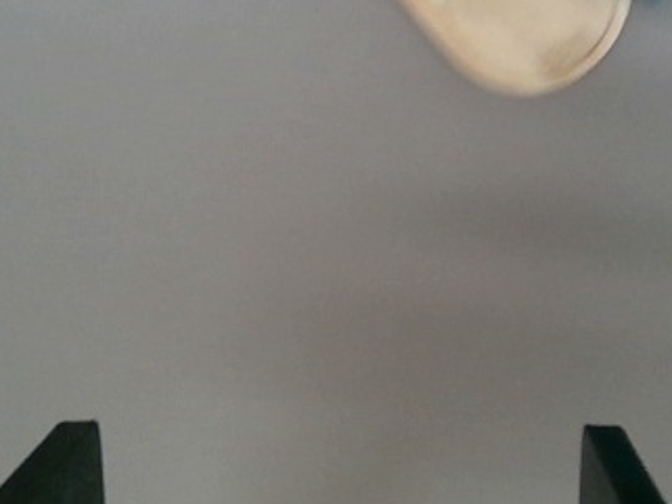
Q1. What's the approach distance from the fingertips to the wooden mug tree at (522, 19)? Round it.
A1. Looks like 41 cm.

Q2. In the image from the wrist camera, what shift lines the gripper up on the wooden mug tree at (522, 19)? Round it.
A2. Jog 10 cm right and 13 cm up.

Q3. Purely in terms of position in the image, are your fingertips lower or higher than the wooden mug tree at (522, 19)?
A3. In the image, the fingertips appear lower than the wooden mug tree at (522, 19).

